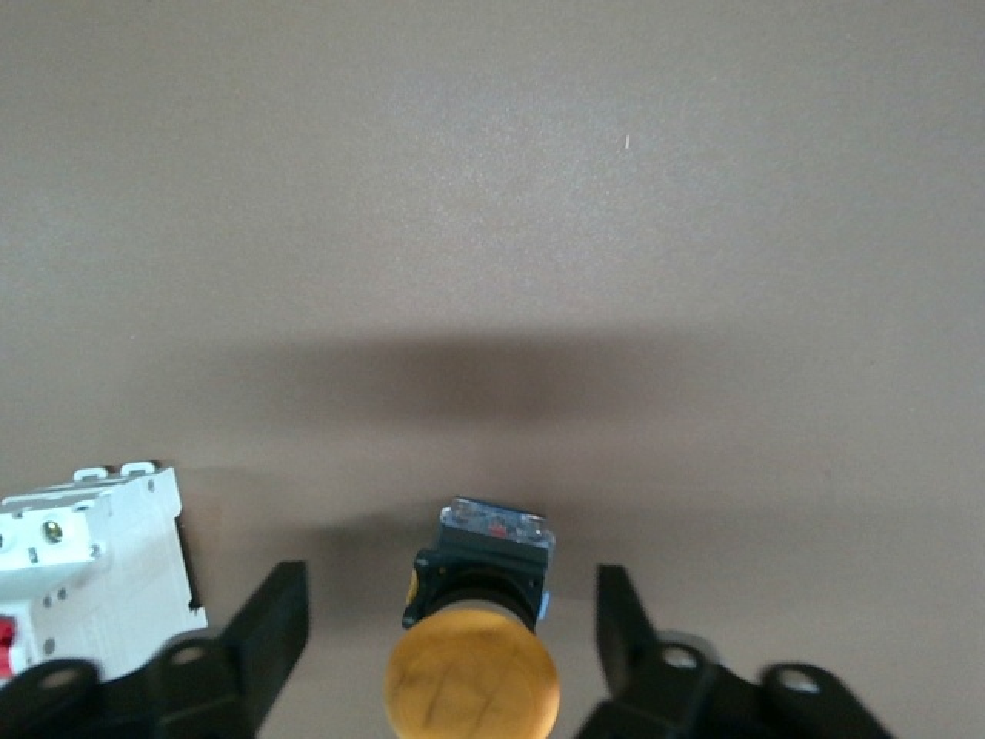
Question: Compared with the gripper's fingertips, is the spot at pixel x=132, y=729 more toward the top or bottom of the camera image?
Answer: bottom

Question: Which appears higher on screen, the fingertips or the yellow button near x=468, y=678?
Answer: the fingertips

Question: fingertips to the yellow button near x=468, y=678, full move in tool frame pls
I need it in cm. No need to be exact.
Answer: 0 to the right, 0 down and 4 back

